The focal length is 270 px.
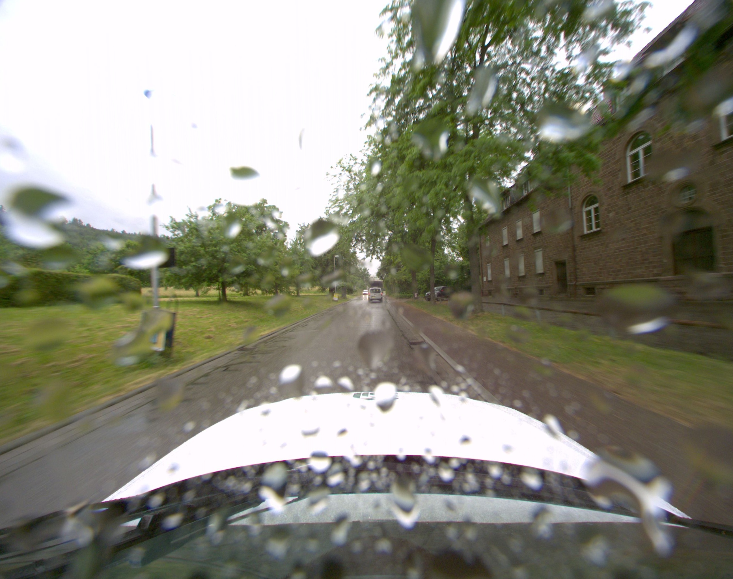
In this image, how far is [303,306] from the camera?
72.1 feet

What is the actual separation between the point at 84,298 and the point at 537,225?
29263 mm

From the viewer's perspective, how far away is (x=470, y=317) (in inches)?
420

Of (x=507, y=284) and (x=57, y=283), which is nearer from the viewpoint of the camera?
(x=57, y=283)

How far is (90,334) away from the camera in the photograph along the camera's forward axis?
6499 mm

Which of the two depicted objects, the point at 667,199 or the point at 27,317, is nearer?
the point at 27,317

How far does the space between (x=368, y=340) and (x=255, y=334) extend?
4662 millimetres

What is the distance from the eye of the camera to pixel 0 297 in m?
10.3

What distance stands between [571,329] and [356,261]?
4042cm

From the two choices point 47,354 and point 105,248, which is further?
point 105,248

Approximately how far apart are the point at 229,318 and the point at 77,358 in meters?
6.12

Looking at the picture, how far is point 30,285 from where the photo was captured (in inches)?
440

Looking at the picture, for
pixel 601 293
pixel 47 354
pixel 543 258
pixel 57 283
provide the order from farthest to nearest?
pixel 543 258, pixel 601 293, pixel 57 283, pixel 47 354

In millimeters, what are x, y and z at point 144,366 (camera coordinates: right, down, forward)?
(-4943, 1696, 5980)

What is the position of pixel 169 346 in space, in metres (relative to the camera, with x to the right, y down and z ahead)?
(-4.87, 1.39, 6.62)

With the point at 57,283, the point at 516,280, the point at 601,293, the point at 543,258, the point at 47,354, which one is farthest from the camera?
the point at 516,280

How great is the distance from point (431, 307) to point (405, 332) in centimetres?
878

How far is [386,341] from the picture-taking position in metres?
7.94

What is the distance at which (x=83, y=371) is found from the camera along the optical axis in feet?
17.0

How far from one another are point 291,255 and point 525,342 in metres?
26.8

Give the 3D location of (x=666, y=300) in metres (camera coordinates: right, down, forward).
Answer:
(12.91, 0.53, 12.00)

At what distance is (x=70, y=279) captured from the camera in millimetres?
12712

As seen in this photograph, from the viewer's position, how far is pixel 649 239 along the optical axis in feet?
42.9
